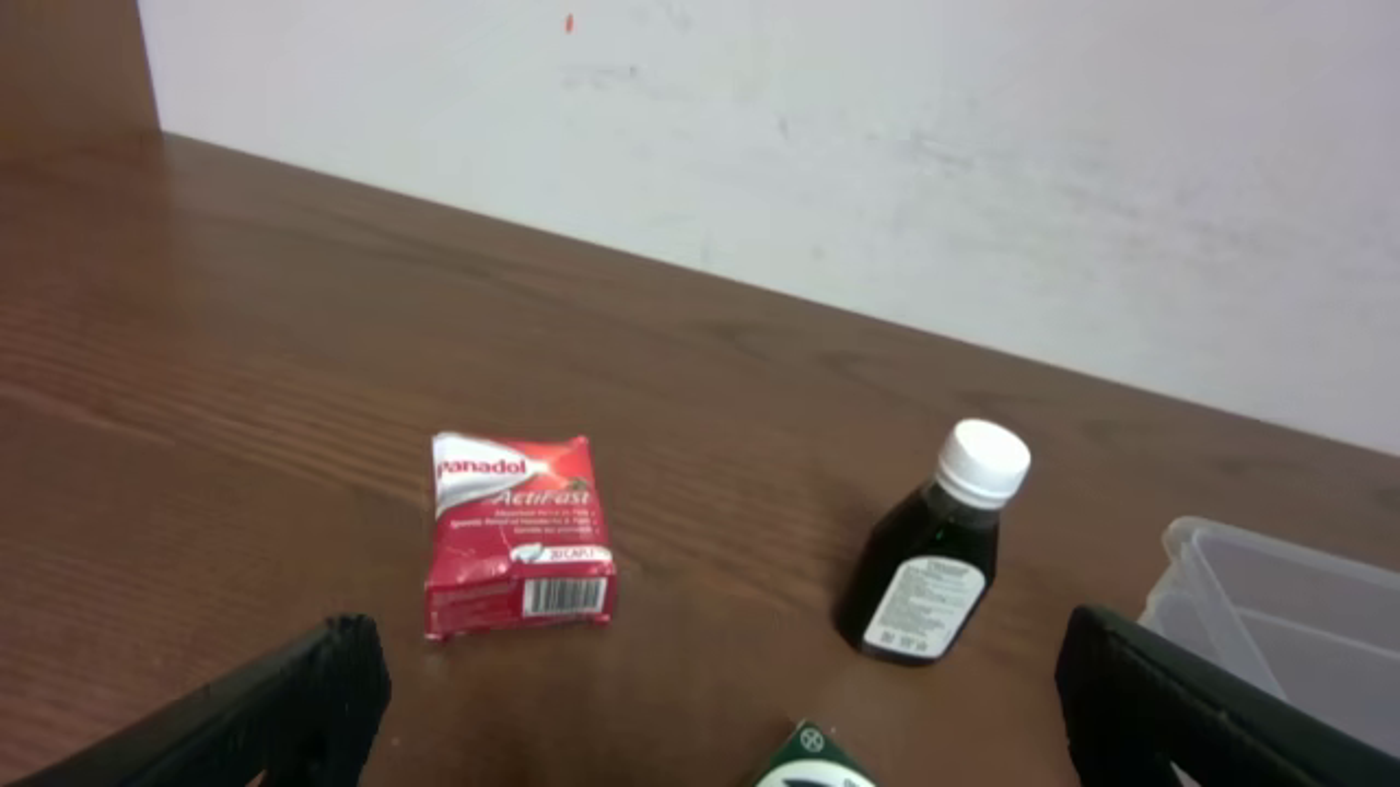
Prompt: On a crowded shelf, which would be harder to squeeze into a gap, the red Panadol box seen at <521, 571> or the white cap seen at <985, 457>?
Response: The red Panadol box

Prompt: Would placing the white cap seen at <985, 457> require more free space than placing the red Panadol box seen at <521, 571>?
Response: No

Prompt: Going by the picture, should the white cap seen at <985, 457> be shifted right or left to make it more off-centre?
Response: Right

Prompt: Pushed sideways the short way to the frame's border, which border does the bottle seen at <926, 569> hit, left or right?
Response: Right

